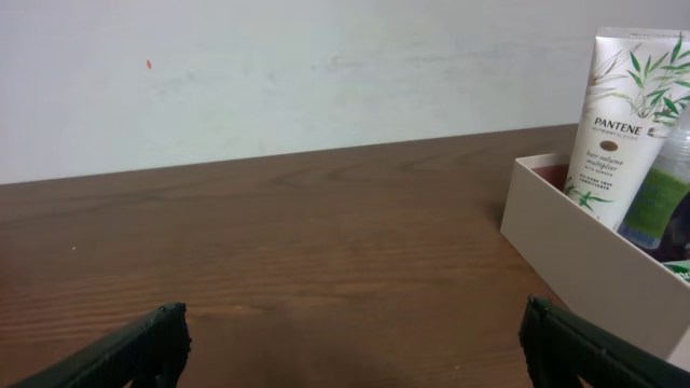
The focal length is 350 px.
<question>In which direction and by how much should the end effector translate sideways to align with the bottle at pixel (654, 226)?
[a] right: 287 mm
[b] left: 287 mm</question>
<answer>[a]</answer>
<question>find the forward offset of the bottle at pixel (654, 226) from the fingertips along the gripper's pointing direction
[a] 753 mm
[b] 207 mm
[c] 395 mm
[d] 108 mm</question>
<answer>[b]</answer>
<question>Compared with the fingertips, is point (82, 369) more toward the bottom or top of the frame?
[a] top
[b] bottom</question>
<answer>[b]</answer>
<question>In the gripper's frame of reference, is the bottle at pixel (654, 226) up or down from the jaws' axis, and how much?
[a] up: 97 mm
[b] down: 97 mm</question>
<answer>[b]</answer>
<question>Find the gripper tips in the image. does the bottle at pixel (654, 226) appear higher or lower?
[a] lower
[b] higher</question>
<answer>[b]</answer>
